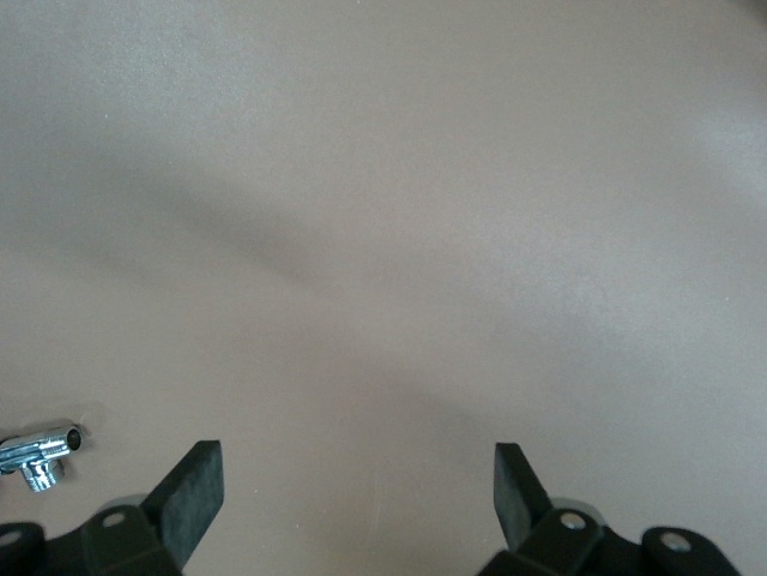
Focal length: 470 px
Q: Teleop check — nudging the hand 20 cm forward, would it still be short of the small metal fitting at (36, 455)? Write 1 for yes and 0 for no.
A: 0
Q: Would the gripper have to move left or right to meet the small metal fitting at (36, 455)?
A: left
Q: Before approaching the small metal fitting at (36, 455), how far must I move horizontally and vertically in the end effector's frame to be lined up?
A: left 21.8 cm and down 5.5 cm
